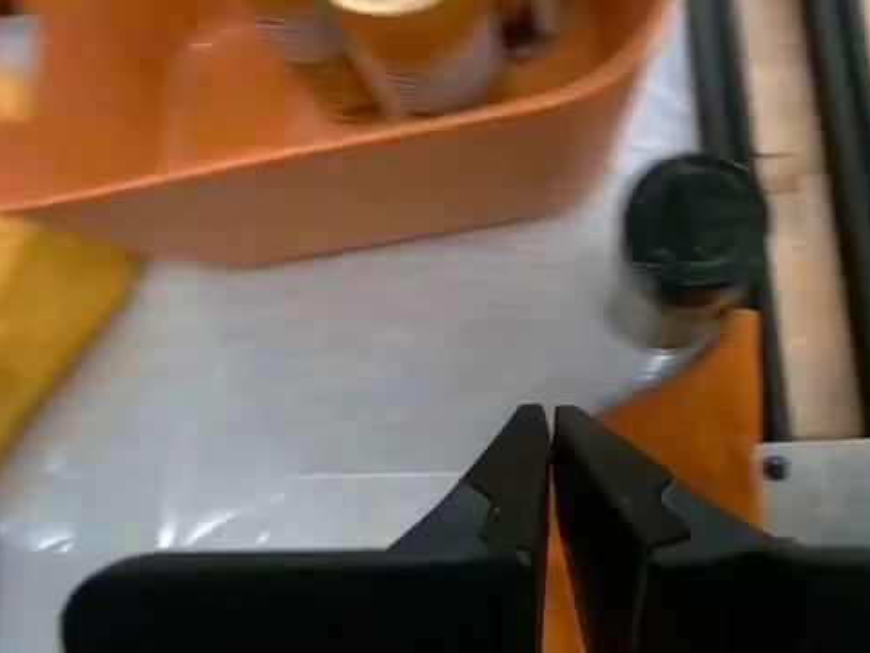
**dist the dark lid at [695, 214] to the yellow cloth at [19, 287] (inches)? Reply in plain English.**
The distance from the dark lid at [695, 214] to the yellow cloth at [19, 287] is 12.1 in.

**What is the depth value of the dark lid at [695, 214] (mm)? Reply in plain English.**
From the lens, the dark lid at [695, 214] is about 178 mm away.

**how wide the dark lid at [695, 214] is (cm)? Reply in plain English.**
For the dark lid at [695, 214], the width is 4.1 cm.

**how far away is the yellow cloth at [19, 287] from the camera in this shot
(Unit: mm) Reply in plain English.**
The yellow cloth at [19, 287] appears at a camera distance of 280 mm.

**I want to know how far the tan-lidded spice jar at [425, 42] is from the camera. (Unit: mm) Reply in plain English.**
The distance between the lens and the tan-lidded spice jar at [425, 42] is 211 mm.

